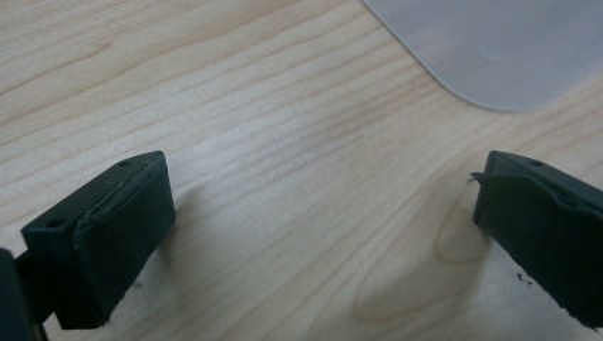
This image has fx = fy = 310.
measured depth of the box @ 498,50 - 0.12 metres.
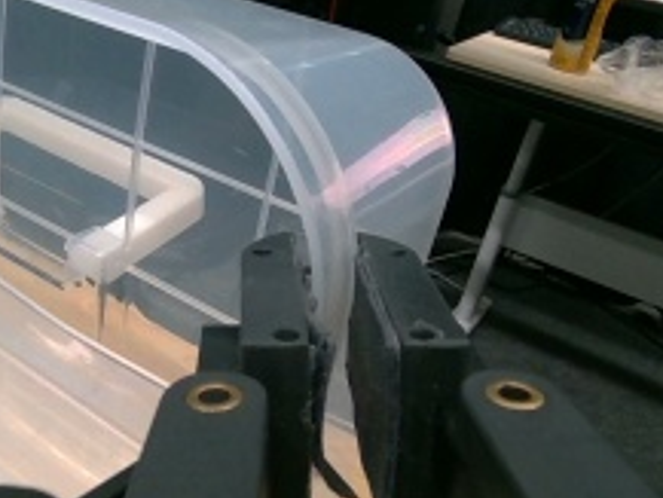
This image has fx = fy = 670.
measured depth of point 514,22 - 1.34 metres.
